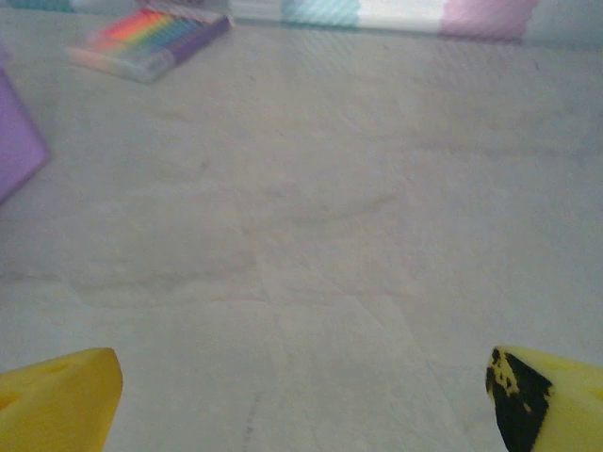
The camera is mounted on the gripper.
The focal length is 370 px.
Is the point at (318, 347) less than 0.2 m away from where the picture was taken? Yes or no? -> Yes
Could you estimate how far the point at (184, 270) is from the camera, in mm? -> It's 190 mm away.
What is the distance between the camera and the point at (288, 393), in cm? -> 15.1 cm or so.
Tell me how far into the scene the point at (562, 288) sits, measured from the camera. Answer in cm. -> 18.4 cm or so.
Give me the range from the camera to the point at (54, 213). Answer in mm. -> Around 216 mm.
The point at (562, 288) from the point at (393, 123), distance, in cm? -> That's roughly 15.6 cm.
